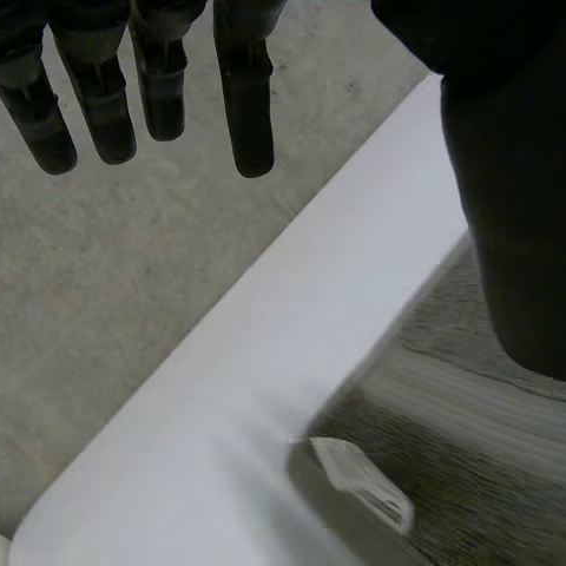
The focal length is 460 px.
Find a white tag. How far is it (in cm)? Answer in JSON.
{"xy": [361, 481], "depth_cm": 24.4}
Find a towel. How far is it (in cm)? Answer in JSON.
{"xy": [511, 472], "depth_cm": 19.4}
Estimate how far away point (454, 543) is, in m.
0.189
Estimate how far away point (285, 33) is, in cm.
66.1
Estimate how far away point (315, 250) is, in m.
0.533
